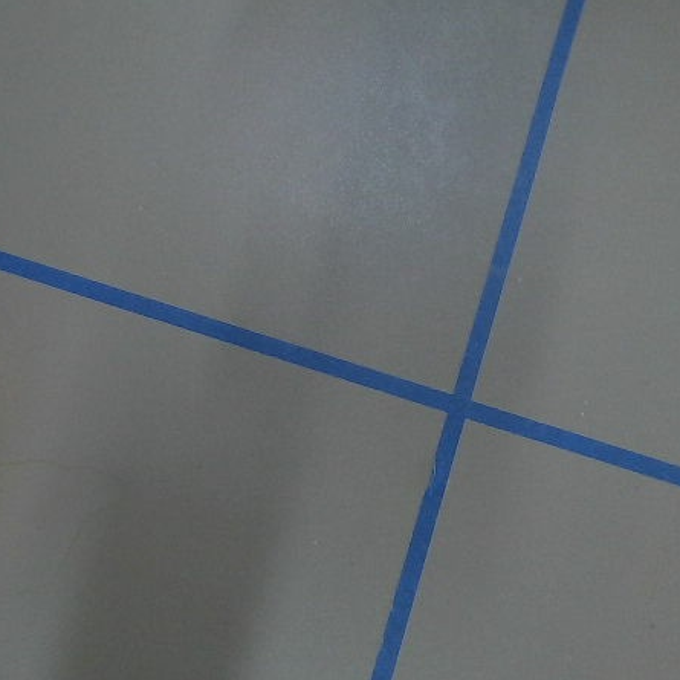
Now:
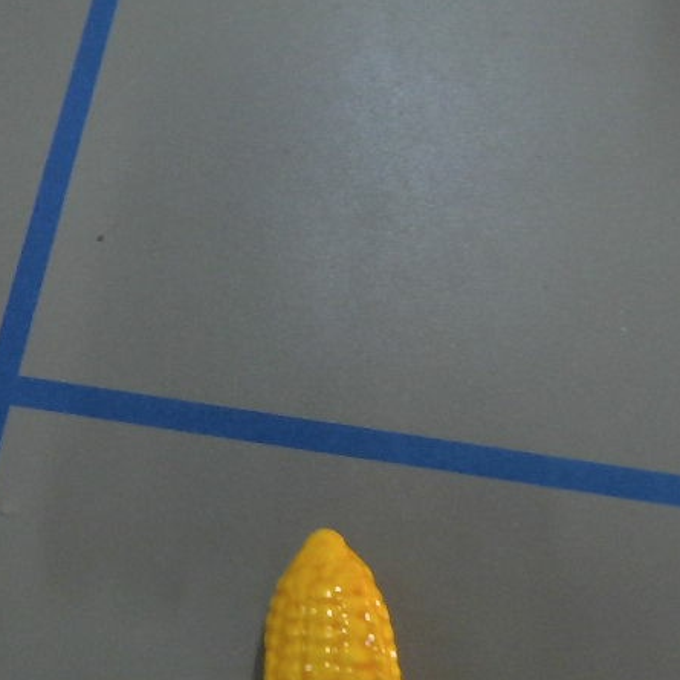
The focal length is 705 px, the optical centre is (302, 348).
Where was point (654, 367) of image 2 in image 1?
[148, 233]
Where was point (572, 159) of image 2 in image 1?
[141, 97]
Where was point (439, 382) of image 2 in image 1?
[15, 220]
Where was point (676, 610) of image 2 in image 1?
[113, 368]
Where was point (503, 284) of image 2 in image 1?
[72, 169]
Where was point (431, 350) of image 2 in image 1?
[16, 201]
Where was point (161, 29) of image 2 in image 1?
out of view
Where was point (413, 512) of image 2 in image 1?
out of view
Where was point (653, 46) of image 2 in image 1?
[221, 30]
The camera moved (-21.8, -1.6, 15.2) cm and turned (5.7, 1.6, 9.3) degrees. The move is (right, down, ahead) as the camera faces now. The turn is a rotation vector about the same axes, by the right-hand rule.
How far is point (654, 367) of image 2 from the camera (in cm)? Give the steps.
In image 1: (148, 233)
Lens distortion: small
With the camera's turn undone = (148, 233) rotated by (-5.7, -1.6, -9.3) degrees = (118, 331)
Disparity in x = 118 − 654 = -536 px
Pixels from centre = 118 − 302 = -184 px
Depth = (focal length × move right − pixels from centre × move ahead) ÷ disparity = (705 × (-21.8) − (-184) × 15.2) ÷ (-536) = (-15369 − (-2796.8)) ÷ (-536) = -12572.2 ÷ (-536) = 23.5 cm
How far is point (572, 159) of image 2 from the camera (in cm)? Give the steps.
In image 1: (141, 97)
Lens distortion: small
With the camera's turn undone = (141, 97) rotated by (-5.7, -1.6, -9.3) degrees = (93, 202)
Disparity in x = 93 − 572 = -479 px
Pixels from centre = 93 − 302 = -209 px
Depth = (focal length × move right − pixels from centre × move ahead) ÷ disparity = (705 × (-21.8) − (-209) × 15.2) ÷ (-479) = (-15369 − (-3176.8)) ÷ (-479) = -12192.2 ÷ (-479) = 25.5 cm
